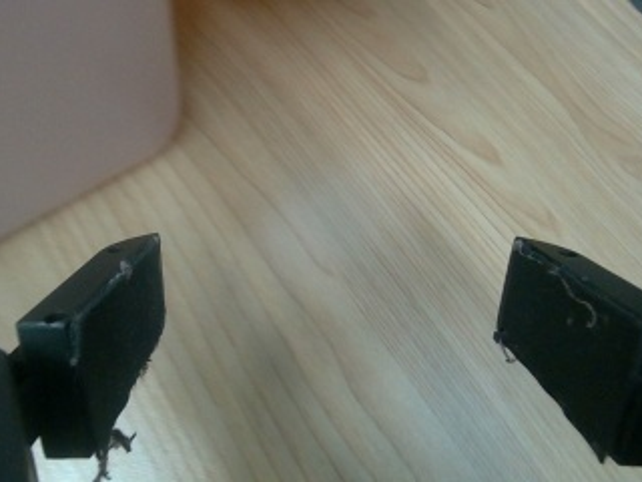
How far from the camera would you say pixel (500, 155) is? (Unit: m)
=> Somewhere near 0.192 m.
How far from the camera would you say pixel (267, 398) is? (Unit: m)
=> Somewhere near 0.142 m.
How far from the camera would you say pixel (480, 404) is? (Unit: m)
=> Somewhere near 0.157 m.
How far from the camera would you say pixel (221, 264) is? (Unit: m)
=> Somewhere near 0.152 m.
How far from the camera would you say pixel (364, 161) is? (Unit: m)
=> Somewhere near 0.177 m.
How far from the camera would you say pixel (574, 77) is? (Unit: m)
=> Somewhere near 0.217 m.
